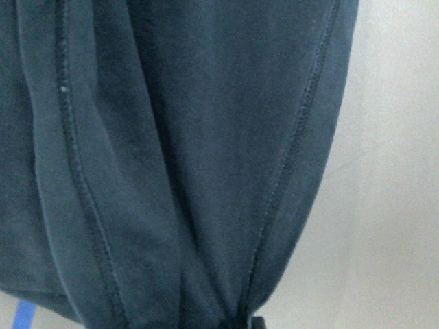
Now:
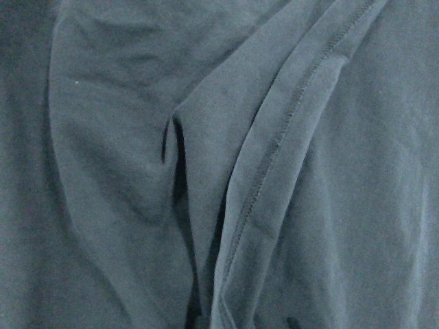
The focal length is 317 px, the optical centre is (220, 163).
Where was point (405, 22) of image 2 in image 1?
out of view
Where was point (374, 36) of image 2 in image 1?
out of view
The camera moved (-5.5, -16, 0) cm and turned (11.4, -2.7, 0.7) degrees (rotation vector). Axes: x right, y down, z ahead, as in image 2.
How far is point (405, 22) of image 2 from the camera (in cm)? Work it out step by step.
In image 1: out of view, so can't triangulate
Depth ~ 21.7 cm
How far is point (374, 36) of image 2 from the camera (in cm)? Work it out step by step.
In image 1: out of view, so can't triangulate
Depth ~ 21.1 cm
